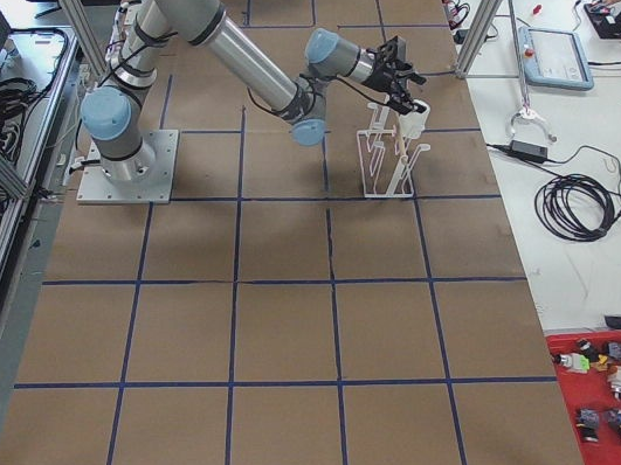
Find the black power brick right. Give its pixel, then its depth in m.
(530, 151), 1.331 m
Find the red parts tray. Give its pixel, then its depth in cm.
(607, 376), 100.0 cm
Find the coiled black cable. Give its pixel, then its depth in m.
(574, 208), 1.234 m
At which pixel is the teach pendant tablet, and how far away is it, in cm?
(550, 59), 152.2 cm
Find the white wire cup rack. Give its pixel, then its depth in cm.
(385, 173), 120.7 cm
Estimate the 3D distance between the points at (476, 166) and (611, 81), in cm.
72.5
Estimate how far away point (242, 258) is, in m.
1.093
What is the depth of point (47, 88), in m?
2.301
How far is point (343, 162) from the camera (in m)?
1.241
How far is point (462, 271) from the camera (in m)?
1.067
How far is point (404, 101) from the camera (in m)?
1.014
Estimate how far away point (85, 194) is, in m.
1.178
